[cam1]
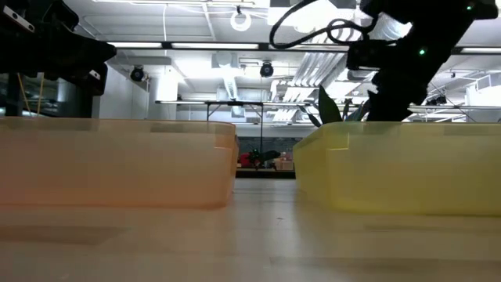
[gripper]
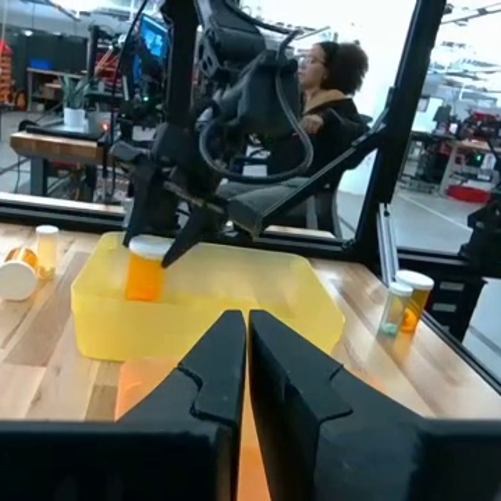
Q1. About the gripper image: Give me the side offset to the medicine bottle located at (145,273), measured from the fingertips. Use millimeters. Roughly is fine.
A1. 86 millimeters to the left

